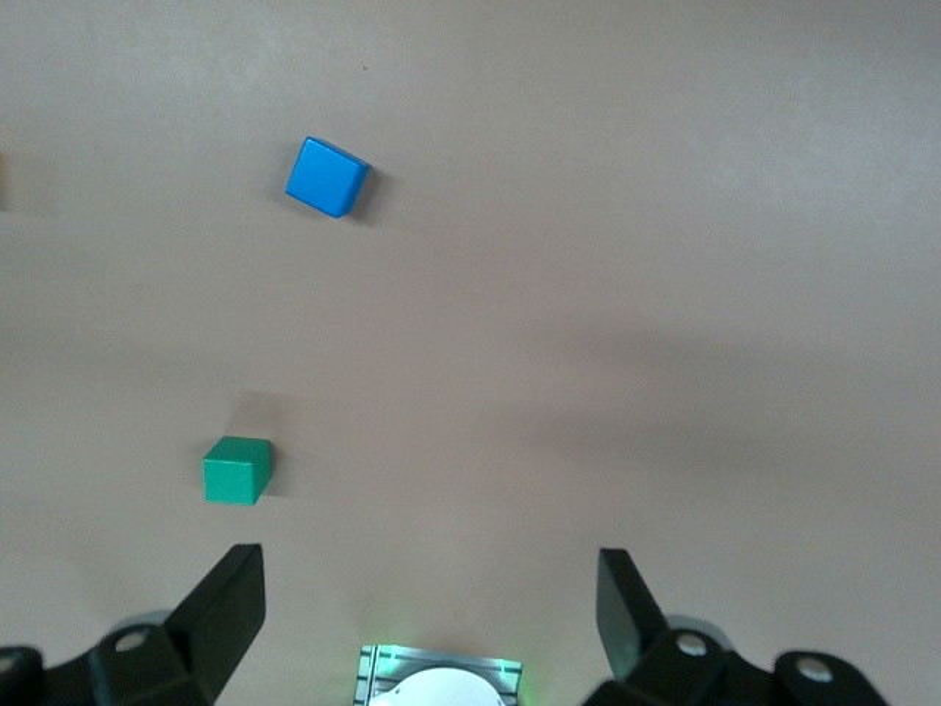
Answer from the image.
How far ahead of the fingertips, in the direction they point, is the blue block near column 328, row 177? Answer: About 32.5 cm
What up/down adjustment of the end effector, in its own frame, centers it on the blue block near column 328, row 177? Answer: Up 17.0 cm
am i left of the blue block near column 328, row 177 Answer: No
